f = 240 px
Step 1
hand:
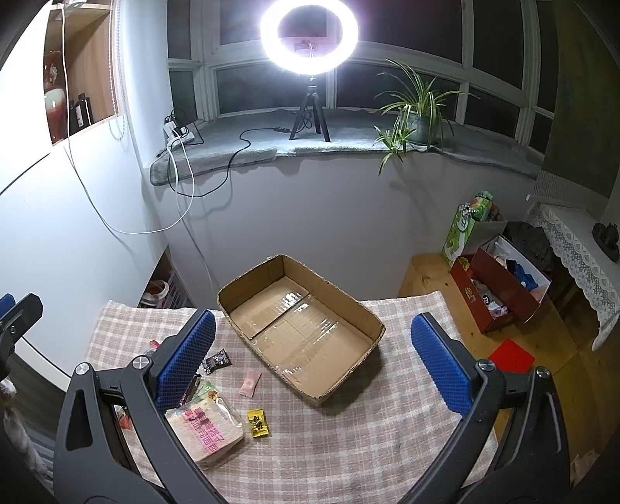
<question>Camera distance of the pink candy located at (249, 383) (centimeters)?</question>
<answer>~32.3 centimeters</answer>
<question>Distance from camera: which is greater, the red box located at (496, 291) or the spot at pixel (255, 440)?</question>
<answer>The red box located at (496, 291)</answer>
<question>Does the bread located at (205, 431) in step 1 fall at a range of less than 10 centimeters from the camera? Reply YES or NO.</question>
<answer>NO</answer>
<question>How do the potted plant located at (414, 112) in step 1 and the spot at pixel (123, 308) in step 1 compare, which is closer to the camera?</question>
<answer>The spot at pixel (123, 308) in step 1</answer>
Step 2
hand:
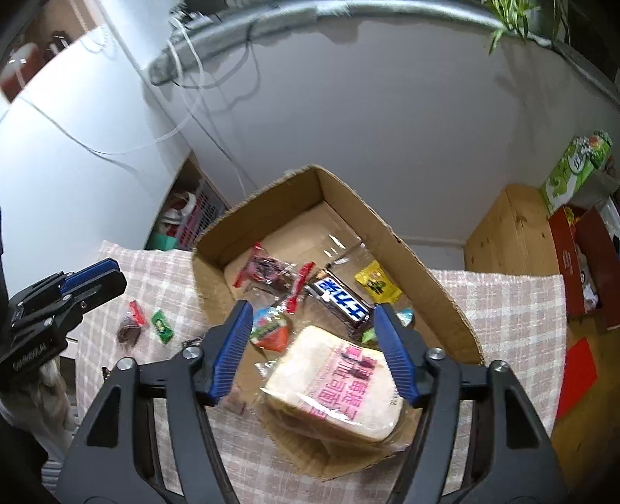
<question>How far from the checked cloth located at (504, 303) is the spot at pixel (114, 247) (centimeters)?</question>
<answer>~61.5 centimeters</answer>
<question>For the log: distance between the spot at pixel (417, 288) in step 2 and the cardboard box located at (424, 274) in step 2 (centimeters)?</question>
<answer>~2.6 centimeters</answer>
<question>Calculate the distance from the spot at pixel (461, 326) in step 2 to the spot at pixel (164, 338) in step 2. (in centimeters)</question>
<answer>~32.7 centimeters</answer>
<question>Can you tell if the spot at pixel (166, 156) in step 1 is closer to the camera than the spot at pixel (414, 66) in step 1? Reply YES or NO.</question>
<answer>YES</answer>
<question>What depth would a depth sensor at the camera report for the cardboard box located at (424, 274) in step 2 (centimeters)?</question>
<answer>~17.2 centimeters</answer>
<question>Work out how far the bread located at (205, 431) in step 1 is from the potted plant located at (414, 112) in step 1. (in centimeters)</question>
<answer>~82.0 centimeters</answer>
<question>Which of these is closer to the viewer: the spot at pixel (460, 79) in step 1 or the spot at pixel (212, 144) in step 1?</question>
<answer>The spot at pixel (212, 144) in step 1</answer>
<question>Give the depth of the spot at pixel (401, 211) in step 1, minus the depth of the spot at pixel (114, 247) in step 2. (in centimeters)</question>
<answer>42.1 centimeters</answer>
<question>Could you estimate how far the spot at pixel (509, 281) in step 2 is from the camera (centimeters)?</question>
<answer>~19.8 centimeters</answer>
